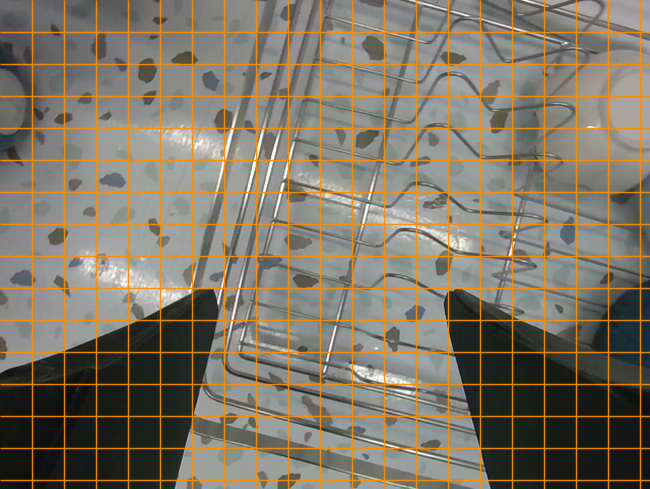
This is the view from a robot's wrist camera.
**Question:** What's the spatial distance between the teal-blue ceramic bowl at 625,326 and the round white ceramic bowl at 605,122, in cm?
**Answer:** 13.5

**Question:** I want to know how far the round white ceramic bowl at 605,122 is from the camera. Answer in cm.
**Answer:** 24.3

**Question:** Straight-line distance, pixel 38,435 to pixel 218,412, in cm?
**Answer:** 26.8

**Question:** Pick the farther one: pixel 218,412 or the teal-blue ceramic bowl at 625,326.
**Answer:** pixel 218,412

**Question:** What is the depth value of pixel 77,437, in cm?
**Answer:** 7.2

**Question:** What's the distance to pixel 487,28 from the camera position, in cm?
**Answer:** 30.9

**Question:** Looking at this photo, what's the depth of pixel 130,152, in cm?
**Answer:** 30.5

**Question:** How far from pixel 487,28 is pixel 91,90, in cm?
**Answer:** 31.1

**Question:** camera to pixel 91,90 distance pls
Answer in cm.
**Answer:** 30.4

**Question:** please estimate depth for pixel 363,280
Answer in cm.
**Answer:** 31.0

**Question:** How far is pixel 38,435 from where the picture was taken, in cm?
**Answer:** 6.3

